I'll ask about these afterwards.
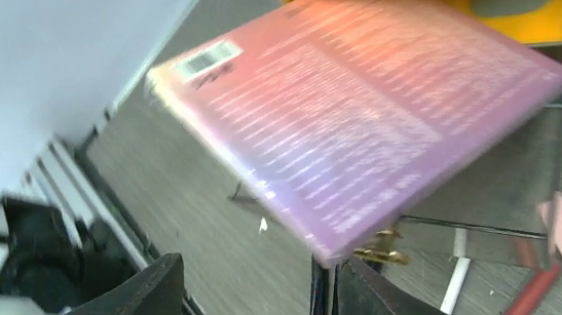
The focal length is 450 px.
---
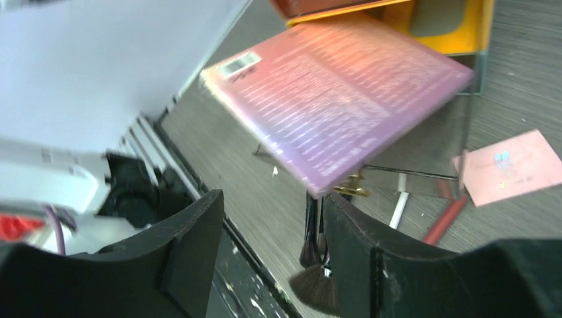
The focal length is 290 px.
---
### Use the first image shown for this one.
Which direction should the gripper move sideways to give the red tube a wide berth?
left

